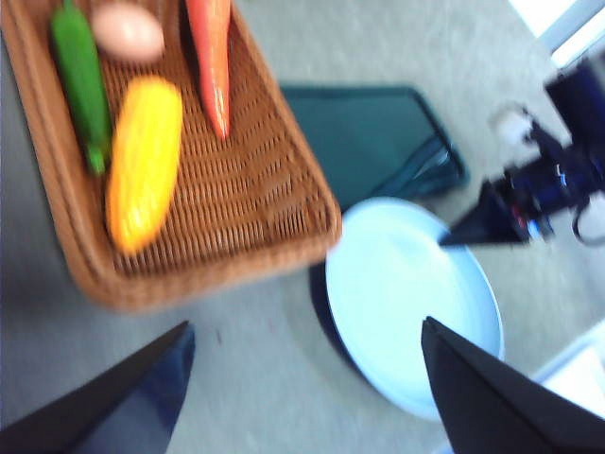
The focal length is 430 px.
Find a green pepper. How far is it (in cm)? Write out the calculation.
Pixel: (80, 79)
Opposite edges: (65, 92), (102, 82)
Size in pixels = sqrt((102 - 65)^2 + (92 - 82)^2) = 38 px
Actual size ≈ 2.8 cm
Distance = focal length * actual size / size in pixels = 430 * 2.8 / 38 = 31.7 cm
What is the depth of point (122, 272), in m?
0.306
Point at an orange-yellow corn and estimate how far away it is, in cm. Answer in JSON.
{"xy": [143, 161], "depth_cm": 30.1}
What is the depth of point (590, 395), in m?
0.483
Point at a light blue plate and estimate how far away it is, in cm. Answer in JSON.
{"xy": [406, 294], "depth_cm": 42.7}
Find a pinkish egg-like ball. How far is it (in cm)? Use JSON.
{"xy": [128, 31], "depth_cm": 36.3}
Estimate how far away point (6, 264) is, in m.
0.285
